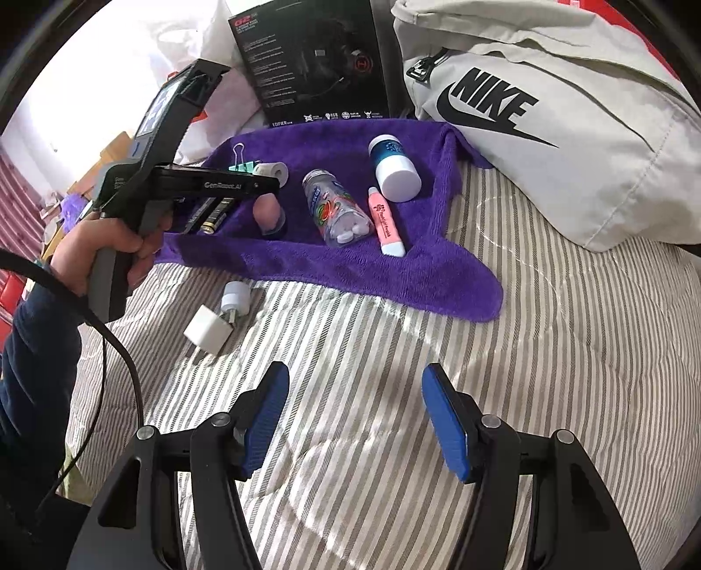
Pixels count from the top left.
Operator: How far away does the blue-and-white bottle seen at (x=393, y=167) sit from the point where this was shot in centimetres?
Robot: Looks like 20.4 centimetres.
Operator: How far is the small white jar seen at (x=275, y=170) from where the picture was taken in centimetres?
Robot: Roughly 25.9 centimetres.
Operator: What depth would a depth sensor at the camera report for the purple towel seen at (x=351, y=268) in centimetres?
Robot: Its depth is about 17.1 centimetres.
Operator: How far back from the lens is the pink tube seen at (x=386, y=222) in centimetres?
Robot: Roughly 20.4 centimetres from the viewpoint.
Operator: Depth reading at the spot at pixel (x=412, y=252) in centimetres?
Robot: I'd estimate 15.9 centimetres.
